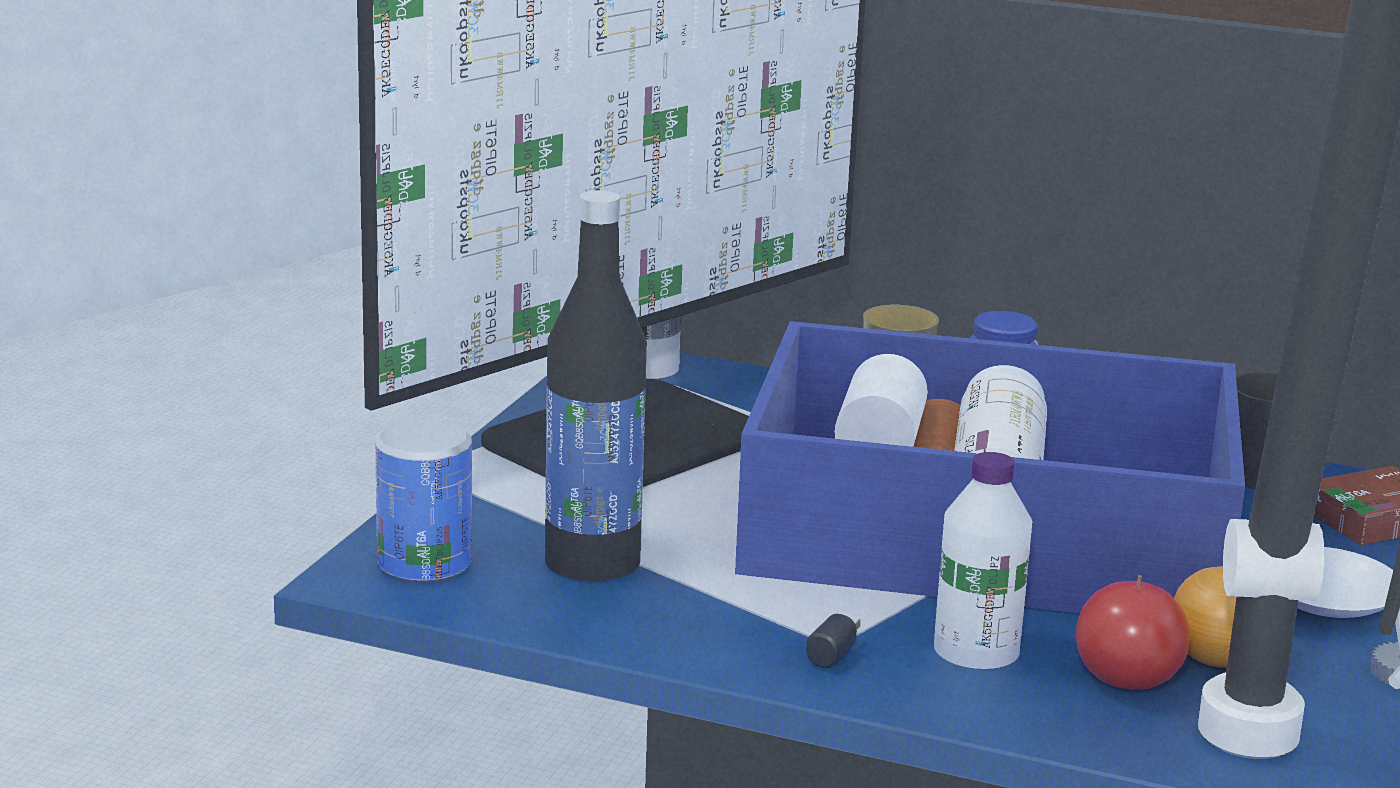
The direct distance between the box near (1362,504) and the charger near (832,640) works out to 0.5 m.
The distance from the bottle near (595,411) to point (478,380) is 2.5 m.
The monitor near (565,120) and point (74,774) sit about 1.4 m from each other.
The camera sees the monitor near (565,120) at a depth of 1.9 m.
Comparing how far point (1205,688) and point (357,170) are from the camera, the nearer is point (1205,688).
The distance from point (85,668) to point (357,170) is 1.9 m.
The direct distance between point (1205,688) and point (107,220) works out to 3.2 m.
